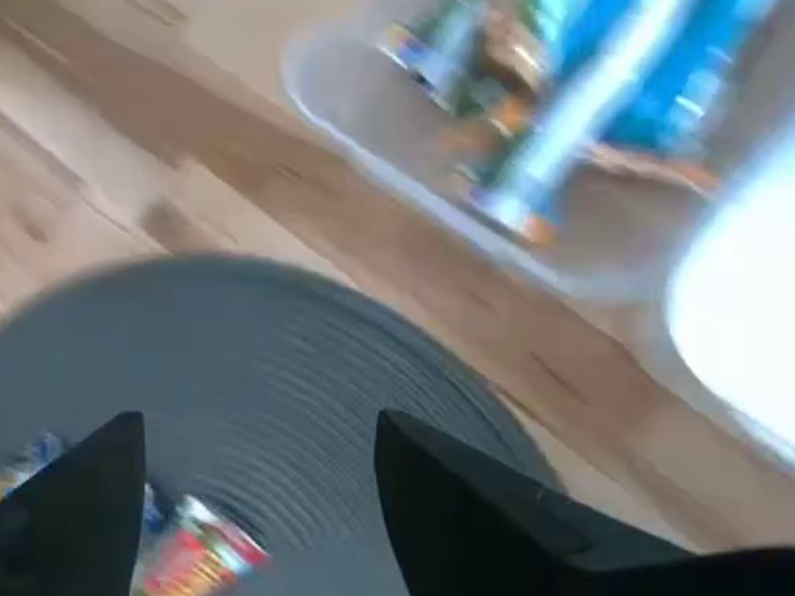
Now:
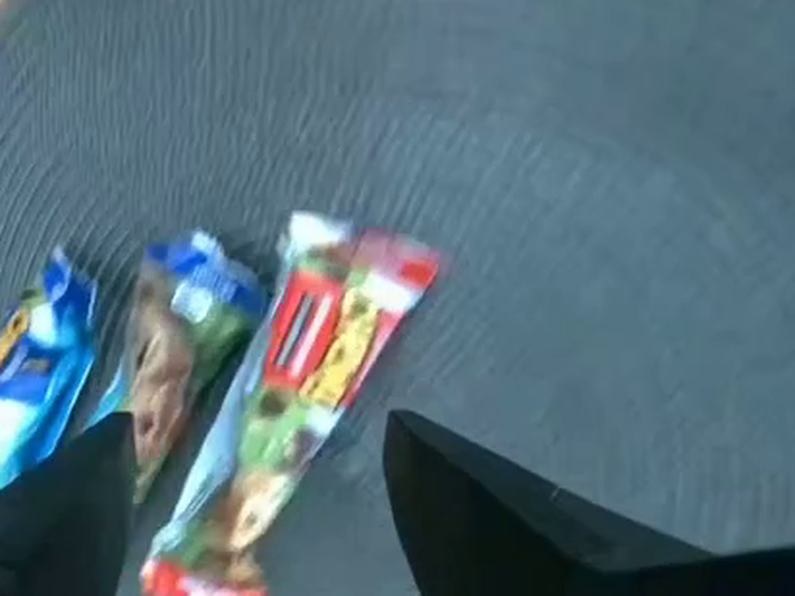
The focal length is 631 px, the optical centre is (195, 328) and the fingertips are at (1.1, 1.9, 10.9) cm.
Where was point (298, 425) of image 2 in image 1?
out of view
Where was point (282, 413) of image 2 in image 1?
out of view
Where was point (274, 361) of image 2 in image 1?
[153, 573]
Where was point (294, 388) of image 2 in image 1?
[158, 593]
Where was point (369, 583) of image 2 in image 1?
out of view
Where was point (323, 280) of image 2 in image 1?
[195, 539]
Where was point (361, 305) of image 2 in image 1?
[215, 560]
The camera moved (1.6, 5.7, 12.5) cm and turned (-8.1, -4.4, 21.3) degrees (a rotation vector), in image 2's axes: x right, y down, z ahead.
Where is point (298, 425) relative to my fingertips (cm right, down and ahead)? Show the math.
Same point in image 1: out of view, so can't triangulate
Depth by eye ≈ 17.3 cm
Right of the camera = (x − centre x) × depth / focal length = (298 − 195) × 17.3 / 631 = 2.8 cm
Down from the camera = (y − centre y) × depth / focal length = (425 − 328) × 17.3 / 631 = 2.7 cm
Offset = (right, down, depth) − fingertips = (2.8, 2.7, 17.3) − (1.1, 1.9, 10.9) = (1.7, 0.8, 6.4) cm
Between the fingers? no
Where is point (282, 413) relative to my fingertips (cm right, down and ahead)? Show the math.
Same point in image 1: out of view, so can't triangulate
Depth by eye ≈ 17.2 cm
Right of the camera = (x − centre x) × depth / focal length = (282 − 195) × 17.2 / 631 = 2.4 cm
Down from the camera = (y − centre y) × depth / focal length = (413 − 328) × 17.2 / 631 = 2.3 cm
Offset = (right, down, depth) − fingertips = (2.4, 2.3, 17.2) − (1.1, 1.9, 10.9) = (1.3, 0.4, 6.3) cm
Between the fingers? no
